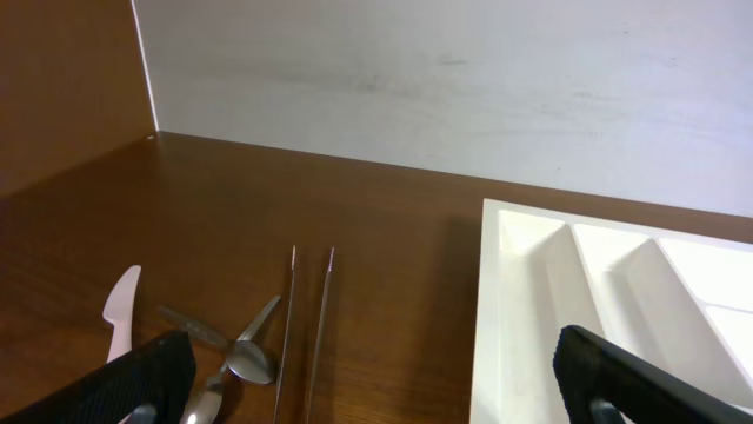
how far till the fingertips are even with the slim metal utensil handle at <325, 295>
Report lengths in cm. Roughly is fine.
Roughly 22 centimeters ahead of the tips.
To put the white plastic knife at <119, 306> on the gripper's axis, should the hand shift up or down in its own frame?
Go down.
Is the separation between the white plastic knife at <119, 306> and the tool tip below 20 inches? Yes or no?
yes
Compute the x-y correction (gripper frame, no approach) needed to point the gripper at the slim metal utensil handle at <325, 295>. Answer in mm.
Go 48 millimeters left and 153 millimeters down.
